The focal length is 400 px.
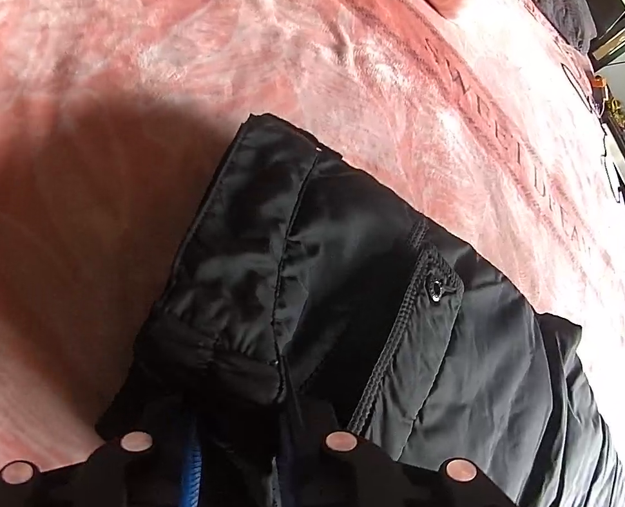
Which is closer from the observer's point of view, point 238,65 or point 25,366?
point 25,366

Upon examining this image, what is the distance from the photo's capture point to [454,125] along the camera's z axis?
0.36 meters

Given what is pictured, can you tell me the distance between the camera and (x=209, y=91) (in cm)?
21.2

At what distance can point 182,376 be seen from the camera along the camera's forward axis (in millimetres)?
108

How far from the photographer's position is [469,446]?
0.18m

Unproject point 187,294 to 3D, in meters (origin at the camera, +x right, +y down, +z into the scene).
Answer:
(-0.039, 0.013, 0.121)

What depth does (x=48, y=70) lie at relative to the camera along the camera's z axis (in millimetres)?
160

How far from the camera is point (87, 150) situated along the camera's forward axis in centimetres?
16.4

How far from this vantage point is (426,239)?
189 mm

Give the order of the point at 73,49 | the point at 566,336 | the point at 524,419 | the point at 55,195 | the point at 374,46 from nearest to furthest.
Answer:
the point at 55,195 < the point at 73,49 < the point at 524,419 < the point at 566,336 < the point at 374,46

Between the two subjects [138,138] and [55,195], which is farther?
[138,138]

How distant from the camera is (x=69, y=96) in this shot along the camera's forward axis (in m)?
0.16

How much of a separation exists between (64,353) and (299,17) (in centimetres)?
29.4

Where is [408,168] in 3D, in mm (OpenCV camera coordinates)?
(74, -64, 289)

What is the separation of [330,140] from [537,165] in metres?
0.38

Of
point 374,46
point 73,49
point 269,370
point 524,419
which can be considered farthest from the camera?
point 374,46

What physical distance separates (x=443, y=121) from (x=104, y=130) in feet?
0.96

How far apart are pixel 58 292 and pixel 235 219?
0.08 metres

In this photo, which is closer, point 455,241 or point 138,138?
point 138,138

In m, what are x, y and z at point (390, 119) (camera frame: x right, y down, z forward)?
(0.064, -0.104, 0.296)

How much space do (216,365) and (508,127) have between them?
485mm

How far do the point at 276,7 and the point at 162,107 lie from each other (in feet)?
0.51

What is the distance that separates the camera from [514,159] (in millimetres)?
423
